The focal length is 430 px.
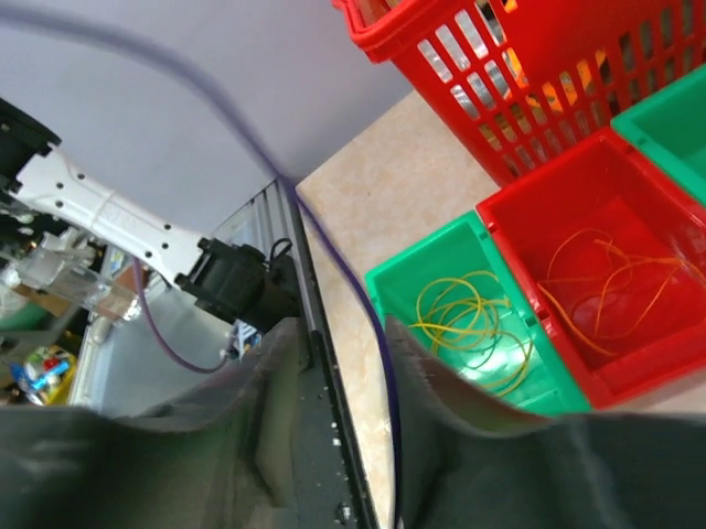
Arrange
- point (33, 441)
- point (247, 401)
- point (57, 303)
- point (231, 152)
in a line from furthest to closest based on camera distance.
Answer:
point (57, 303)
point (231, 152)
point (247, 401)
point (33, 441)

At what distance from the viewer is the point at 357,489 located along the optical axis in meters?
0.398

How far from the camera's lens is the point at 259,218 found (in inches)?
29.68

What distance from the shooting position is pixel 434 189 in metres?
0.536

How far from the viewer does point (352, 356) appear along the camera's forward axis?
0.483 meters

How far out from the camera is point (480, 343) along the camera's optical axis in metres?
0.394

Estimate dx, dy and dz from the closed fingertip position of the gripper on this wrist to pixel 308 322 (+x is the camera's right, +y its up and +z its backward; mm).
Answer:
(-53, -48, -398)

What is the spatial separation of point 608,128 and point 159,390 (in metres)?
0.677

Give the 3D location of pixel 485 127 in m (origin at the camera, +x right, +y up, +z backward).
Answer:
(0.126, 0.133, -0.406)

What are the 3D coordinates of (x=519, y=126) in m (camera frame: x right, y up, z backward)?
(0.150, 0.128, -0.388)

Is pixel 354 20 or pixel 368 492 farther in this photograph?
pixel 368 492

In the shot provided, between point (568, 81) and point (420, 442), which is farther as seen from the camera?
point (568, 81)

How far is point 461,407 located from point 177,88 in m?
0.700

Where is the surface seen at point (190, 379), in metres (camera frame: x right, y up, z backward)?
(-0.242, -0.166, -0.640)

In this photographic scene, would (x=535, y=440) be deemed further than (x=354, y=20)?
No

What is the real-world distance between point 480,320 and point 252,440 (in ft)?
1.151

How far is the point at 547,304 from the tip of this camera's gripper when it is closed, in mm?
205

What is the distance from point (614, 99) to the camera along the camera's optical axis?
1.256 ft

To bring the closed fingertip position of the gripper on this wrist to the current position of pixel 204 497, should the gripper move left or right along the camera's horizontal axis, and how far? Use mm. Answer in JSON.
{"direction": "left", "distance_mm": 16}

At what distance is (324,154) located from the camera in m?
0.775

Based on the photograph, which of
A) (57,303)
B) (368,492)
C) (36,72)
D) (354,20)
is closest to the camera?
(354,20)

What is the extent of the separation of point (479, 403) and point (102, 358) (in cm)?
94.6

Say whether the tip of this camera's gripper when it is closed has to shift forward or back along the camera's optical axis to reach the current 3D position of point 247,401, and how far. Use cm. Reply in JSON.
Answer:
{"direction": "back", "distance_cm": 6.9}

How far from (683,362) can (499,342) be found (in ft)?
0.454

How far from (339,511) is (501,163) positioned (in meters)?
0.364

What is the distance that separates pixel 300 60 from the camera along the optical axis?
65.5 centimetres

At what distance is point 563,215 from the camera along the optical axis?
38.9 cm
